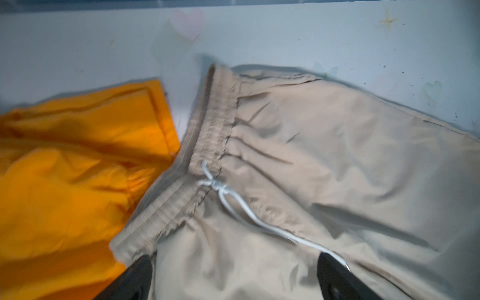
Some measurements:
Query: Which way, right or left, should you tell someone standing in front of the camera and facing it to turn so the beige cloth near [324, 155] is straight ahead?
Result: left
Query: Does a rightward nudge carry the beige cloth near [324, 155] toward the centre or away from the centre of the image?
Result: away from the centre
